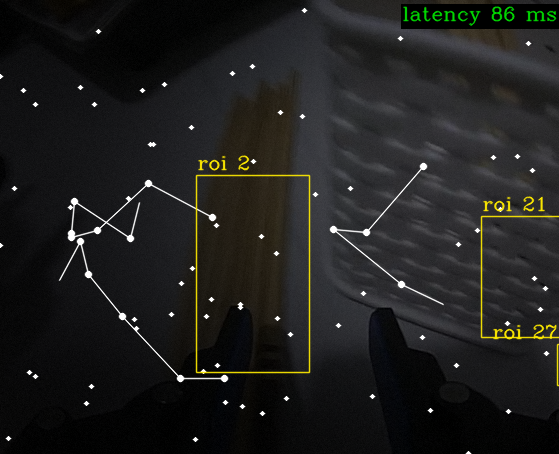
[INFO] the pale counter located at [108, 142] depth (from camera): 23.5 cm.
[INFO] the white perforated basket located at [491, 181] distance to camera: 7.9 cm.
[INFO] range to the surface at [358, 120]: 8.6 cm.
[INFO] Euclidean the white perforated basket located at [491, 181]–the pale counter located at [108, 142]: 22.6 cm.
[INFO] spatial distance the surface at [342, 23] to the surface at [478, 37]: 7.4 cm.
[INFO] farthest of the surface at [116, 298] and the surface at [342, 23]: The surface at [116, 298].
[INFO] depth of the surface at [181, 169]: 21.2 cm.
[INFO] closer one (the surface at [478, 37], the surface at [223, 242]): The surface at [478, 37].
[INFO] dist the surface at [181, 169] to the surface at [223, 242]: 6.0 cm.
